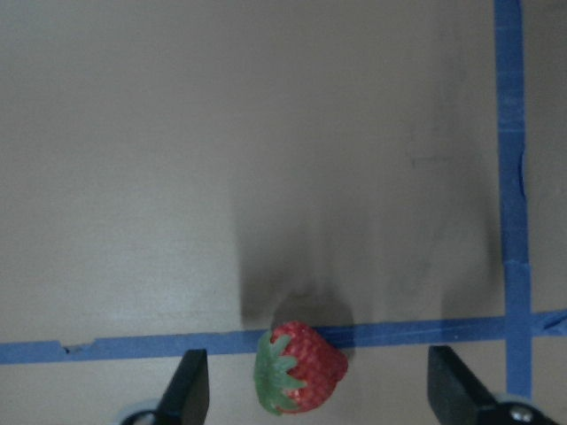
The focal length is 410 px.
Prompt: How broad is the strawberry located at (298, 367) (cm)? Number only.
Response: 3.1

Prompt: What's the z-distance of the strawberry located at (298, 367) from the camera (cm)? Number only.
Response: 14.2

